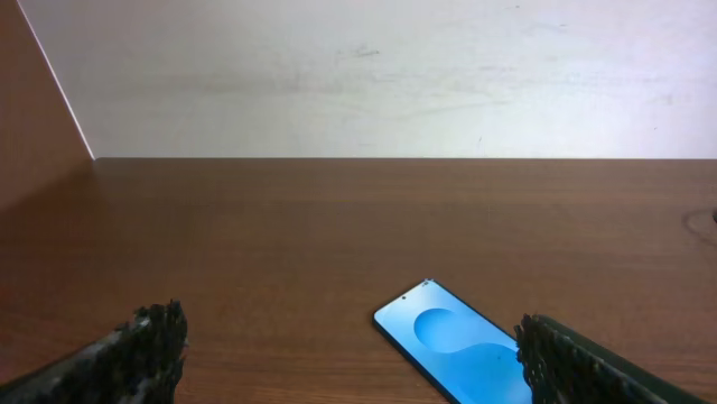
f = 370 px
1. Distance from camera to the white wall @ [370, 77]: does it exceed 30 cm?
Yes
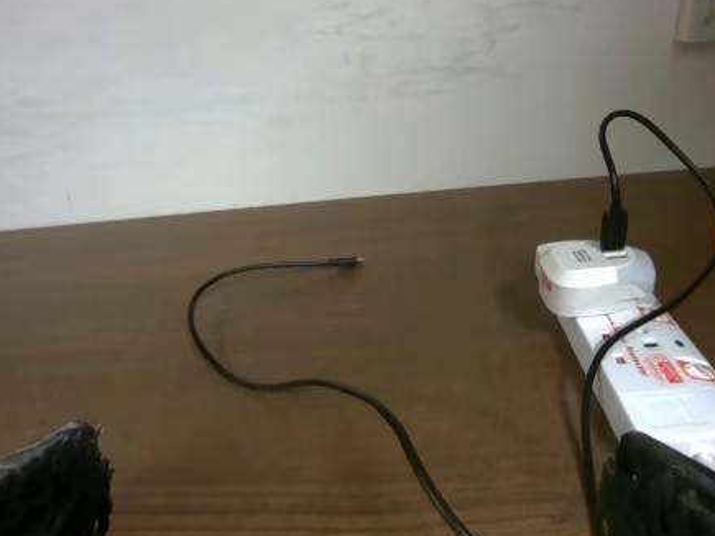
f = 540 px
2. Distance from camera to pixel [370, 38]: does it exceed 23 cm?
Yes
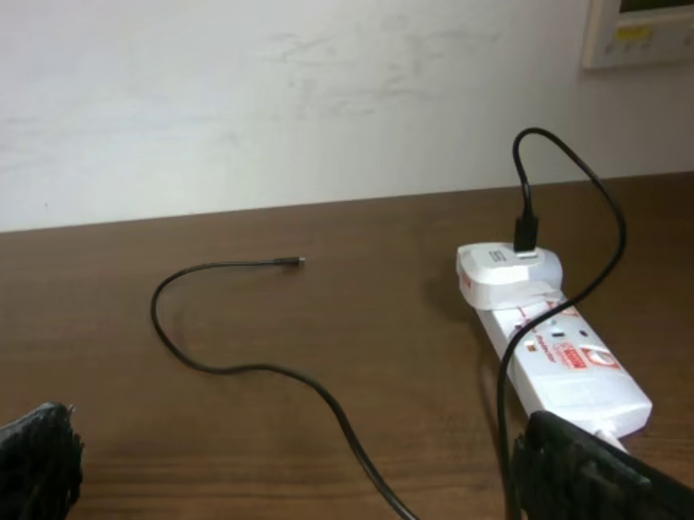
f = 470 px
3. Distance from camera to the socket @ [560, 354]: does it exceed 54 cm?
No
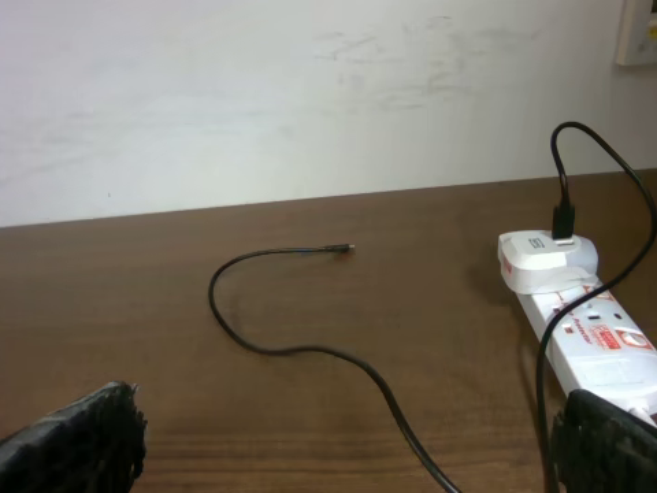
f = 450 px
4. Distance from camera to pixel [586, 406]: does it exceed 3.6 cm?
Yes
